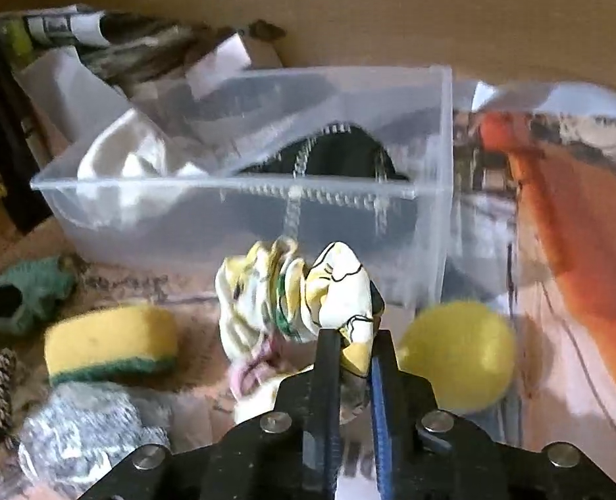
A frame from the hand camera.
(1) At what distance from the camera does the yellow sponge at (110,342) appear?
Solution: 16.2 cm.
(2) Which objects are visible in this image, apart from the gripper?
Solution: Plastic bin, scrunchie, sponge, round yellow object, wrapped scourer
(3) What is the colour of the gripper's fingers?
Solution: Black
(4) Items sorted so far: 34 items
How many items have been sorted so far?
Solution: 34 items
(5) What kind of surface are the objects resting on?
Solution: A surface with a printed pattern
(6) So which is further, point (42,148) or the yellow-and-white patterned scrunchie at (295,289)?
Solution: Point (42,148).
